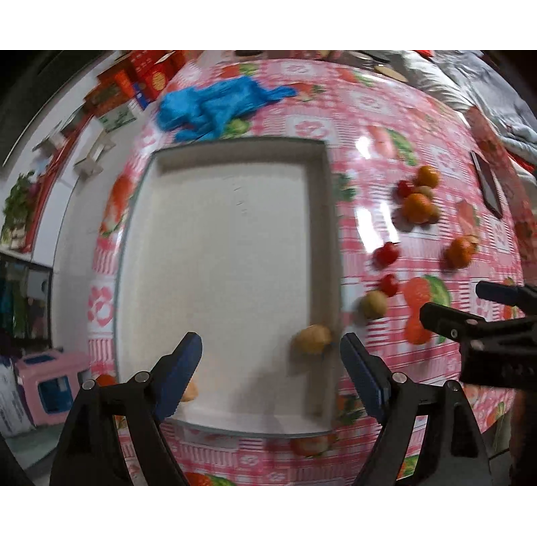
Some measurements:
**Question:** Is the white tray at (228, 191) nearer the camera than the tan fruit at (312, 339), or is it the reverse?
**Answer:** the tan fruit

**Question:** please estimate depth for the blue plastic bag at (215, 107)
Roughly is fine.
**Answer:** 21 cm

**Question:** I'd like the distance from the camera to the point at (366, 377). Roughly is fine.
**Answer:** 7 cm

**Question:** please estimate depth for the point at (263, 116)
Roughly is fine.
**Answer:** 24 cm

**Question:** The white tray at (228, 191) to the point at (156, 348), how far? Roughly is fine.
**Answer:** 18 cm

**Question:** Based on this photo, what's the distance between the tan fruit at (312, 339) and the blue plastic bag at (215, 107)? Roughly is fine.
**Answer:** 31 cm

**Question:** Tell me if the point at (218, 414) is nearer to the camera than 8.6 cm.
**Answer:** no

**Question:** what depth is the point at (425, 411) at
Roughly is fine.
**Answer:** 5 cm

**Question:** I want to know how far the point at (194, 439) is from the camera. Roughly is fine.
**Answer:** 17 cm

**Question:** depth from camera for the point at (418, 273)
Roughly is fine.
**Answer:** 19 cm

